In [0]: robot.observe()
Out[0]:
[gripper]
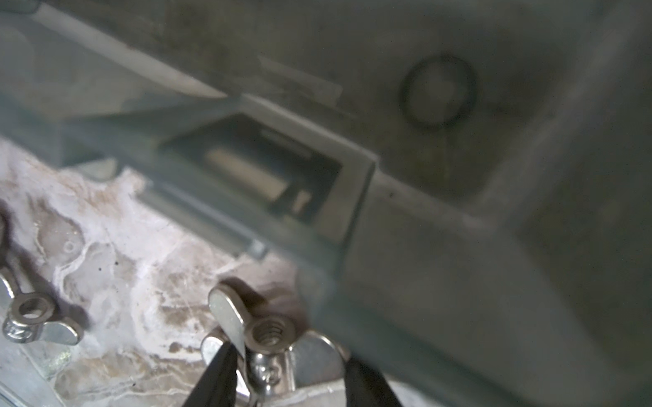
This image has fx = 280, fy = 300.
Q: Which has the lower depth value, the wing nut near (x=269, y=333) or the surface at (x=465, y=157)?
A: surface at (x=465, y=157)
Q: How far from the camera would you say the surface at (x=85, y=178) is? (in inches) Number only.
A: 4.0
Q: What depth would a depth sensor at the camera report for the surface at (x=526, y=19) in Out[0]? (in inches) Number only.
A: 2.3
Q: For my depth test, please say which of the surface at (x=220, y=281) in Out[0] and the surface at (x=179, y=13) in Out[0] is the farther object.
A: surface at (x=220, y=281) in Out[0]
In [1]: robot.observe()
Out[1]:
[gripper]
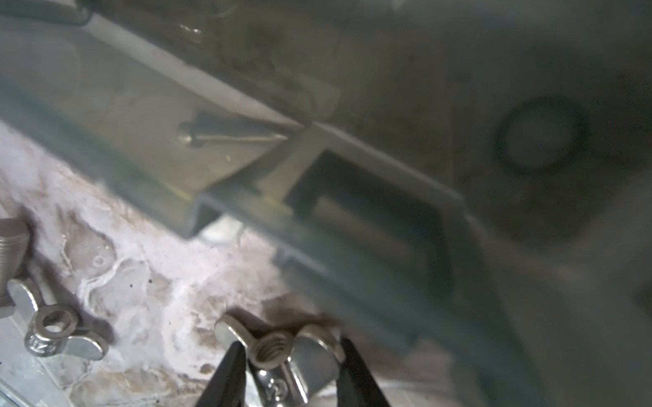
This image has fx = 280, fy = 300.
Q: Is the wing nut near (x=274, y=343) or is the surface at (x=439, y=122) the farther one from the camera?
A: wing nut near (x=274, y=343)
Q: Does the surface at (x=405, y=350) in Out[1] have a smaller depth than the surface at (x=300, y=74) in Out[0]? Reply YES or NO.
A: NO
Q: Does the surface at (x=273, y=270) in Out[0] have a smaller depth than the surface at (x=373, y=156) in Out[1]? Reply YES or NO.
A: NO
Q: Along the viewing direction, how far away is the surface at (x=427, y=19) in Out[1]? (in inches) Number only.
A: 2.4
